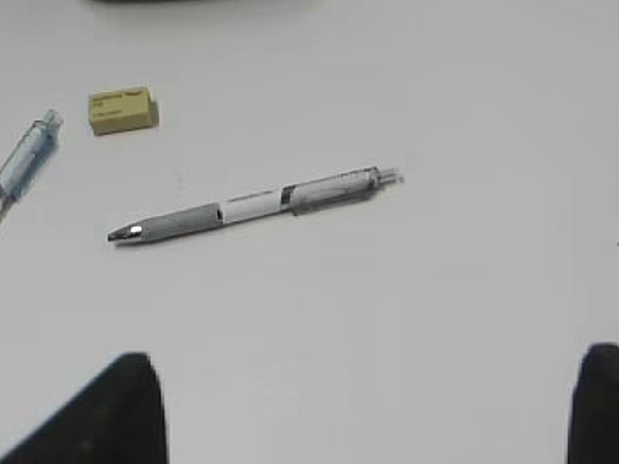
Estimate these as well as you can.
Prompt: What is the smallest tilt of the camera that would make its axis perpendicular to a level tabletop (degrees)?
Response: ~38°

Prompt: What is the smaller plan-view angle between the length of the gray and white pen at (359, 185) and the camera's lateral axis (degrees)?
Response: ~14°

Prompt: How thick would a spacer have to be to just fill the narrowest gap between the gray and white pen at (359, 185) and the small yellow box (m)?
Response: ~0.069 m

